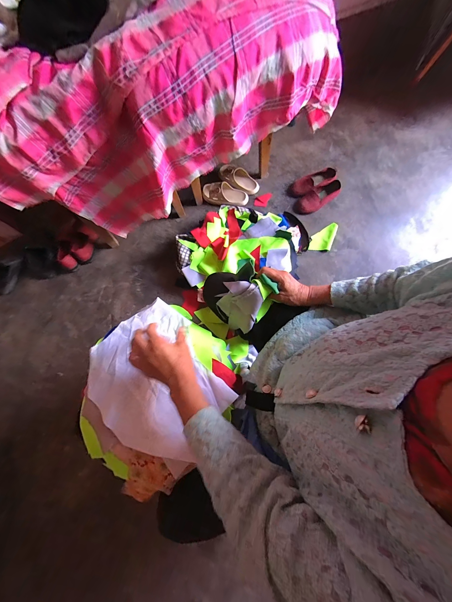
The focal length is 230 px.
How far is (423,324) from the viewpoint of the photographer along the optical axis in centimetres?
22.5

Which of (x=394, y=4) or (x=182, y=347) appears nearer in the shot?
(x=182, y=347)

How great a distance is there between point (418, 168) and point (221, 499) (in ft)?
4.889

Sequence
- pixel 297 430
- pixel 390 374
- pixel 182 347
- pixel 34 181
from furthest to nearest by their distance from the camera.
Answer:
pixel 34 181, pixel 182 347, pixel 297 430, pixel 390 374

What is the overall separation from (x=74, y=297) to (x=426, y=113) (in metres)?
1.795

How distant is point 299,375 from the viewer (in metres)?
0.342

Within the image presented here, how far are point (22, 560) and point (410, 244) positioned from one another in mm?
1861

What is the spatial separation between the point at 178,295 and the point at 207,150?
0.557 m

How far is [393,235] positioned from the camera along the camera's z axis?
1.019 m

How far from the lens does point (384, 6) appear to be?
3.466ft

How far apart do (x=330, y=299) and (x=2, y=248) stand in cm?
143.0

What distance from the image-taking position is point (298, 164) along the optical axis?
1.131m

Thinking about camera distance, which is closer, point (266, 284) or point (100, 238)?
point (266, 284)

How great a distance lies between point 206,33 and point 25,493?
1510mm

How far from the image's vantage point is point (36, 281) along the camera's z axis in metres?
1.048

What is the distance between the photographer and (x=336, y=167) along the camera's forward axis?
3.676 ft

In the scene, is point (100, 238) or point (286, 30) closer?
point (286, 30)

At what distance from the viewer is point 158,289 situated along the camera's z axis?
3.368 feet

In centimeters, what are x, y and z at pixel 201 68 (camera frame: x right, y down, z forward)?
(-5.8, -56.6, 56.0)

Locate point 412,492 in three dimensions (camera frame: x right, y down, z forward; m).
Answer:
(0.130, 0.134, 0.160)

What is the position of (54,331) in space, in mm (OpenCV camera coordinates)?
(-704, 125, 964)

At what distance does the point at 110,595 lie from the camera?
75.0 centimetres

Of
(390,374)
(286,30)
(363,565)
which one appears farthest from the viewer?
(286,30)
